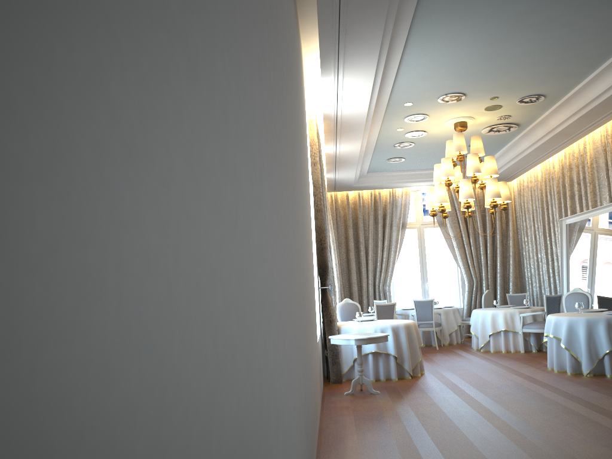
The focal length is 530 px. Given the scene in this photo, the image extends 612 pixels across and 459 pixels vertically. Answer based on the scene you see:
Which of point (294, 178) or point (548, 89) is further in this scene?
point (548, 89)

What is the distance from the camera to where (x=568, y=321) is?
7.85m

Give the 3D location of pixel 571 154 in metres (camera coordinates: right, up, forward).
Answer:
(5.49, 1.55, 10.96)

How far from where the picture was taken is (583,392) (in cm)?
649

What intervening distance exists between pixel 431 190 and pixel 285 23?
649 centimetres

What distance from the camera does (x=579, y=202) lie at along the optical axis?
10.6m

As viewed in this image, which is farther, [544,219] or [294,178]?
[544,219]

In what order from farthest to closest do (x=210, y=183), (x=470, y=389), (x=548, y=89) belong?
(x=548, y=89)
(x=470, y=389)
(x=210, y=183)

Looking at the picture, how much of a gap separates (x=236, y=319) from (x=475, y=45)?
6376 millimetres

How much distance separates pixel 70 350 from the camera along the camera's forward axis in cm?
43

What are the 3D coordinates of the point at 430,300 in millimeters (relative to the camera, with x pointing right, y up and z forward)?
(2735, -1575, 11690)

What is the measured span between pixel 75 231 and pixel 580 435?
531 centimetres

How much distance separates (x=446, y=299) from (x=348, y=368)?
13540 mm

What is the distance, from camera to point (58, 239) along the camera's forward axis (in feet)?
1.37

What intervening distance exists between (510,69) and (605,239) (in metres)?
3.89

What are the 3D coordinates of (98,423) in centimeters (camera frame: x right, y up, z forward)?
(-18, -17, 47)

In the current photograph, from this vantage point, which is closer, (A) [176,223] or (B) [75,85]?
(B) [75,85]

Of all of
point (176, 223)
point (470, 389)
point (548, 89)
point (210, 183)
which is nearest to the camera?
point (176, 223)

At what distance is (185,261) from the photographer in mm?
781

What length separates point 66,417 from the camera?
415 millimetres

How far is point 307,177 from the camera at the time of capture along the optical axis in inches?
238

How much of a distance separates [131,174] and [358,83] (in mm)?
6692

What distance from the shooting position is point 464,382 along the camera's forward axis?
7.50 meters
